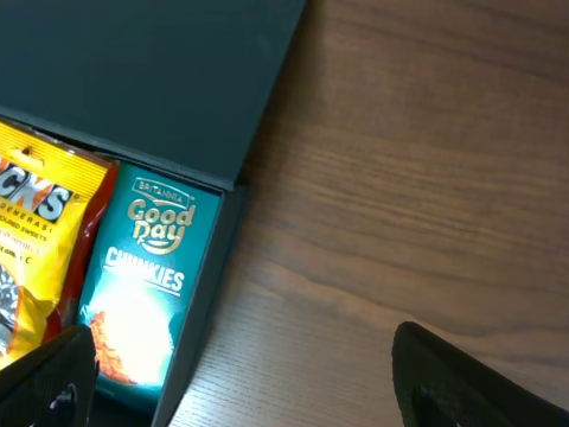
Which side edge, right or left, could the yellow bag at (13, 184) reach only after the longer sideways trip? right
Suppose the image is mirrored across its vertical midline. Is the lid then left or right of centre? right
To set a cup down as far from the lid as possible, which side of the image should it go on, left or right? right
